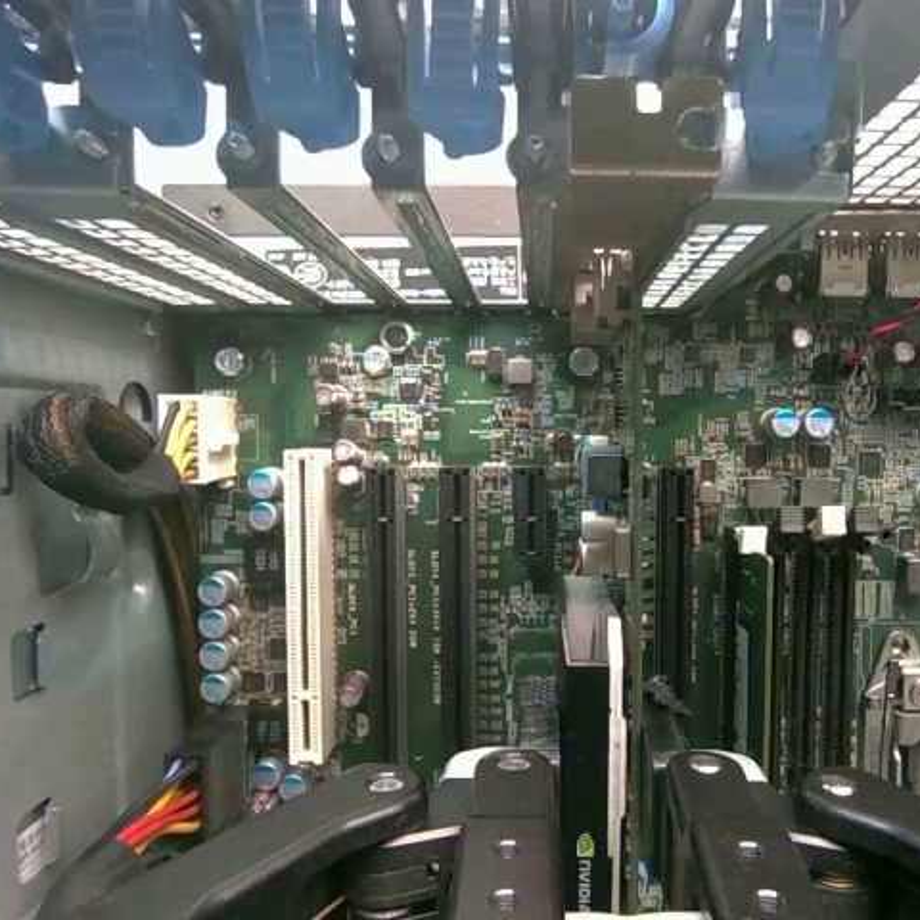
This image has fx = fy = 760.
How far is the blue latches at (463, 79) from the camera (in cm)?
9.3
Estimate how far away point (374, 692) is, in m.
0.216
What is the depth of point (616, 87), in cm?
10.0
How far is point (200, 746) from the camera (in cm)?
19.9
